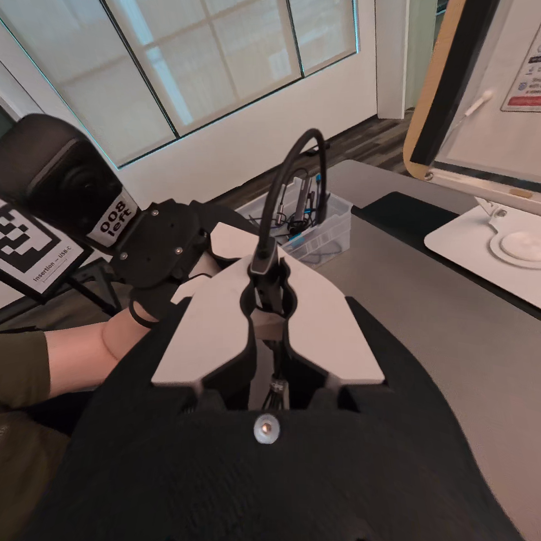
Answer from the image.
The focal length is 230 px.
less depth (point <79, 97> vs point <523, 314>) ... point <523, 314>
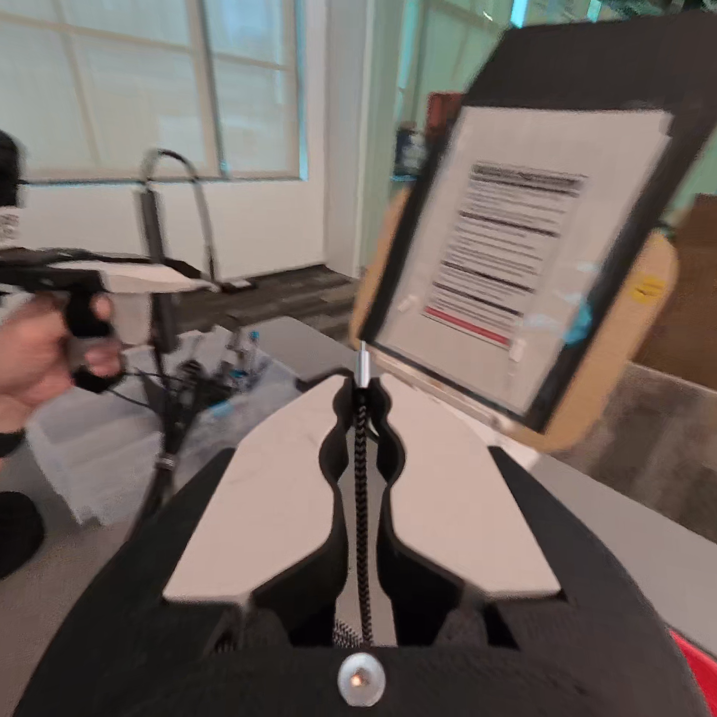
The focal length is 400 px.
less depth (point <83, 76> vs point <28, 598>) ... point <28, 598>
